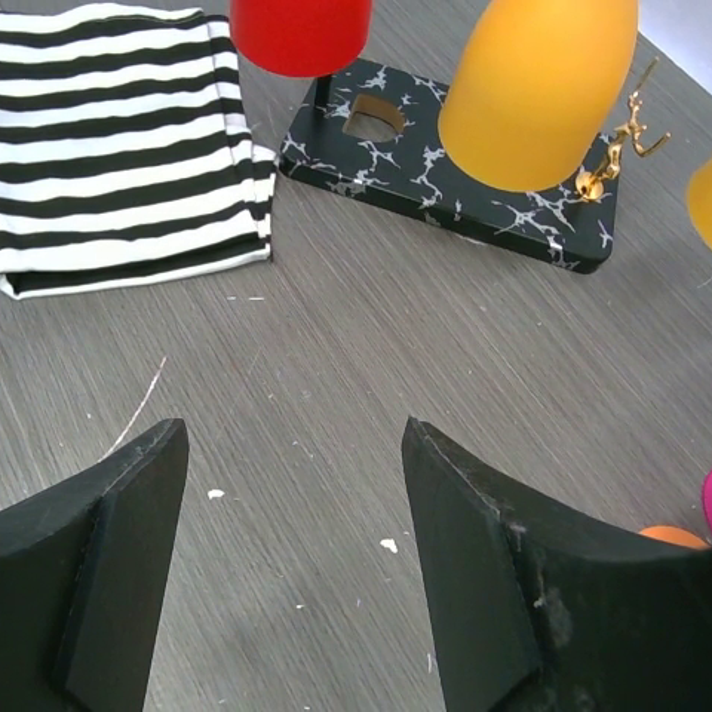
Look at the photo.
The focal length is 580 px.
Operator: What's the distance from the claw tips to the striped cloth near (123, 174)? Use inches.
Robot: Approx. 13.8 inches
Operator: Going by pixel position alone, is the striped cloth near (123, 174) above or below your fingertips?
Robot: Above
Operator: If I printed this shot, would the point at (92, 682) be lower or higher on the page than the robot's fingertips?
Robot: Lower
